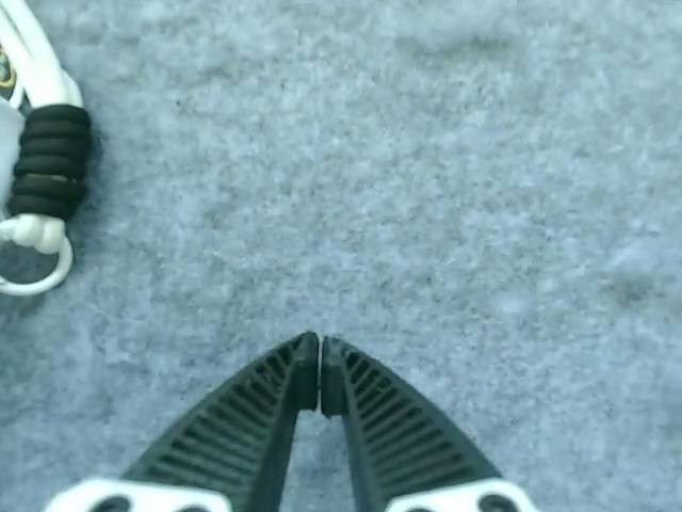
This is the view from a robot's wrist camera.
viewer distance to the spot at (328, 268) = 145 millimeters.
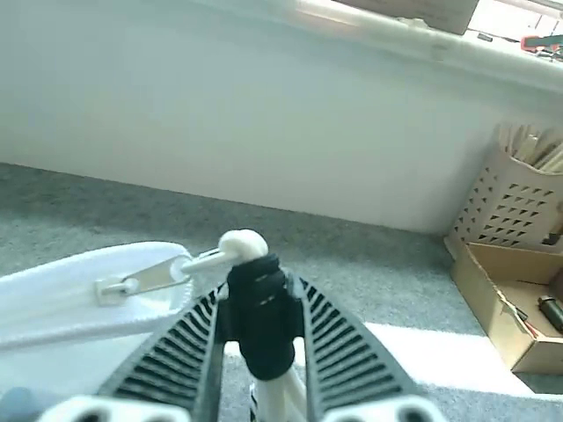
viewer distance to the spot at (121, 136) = 528 millimeters.
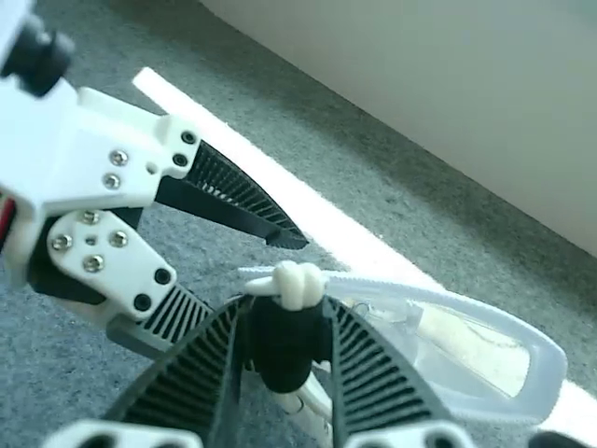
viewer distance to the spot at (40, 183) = 111 millimeters.
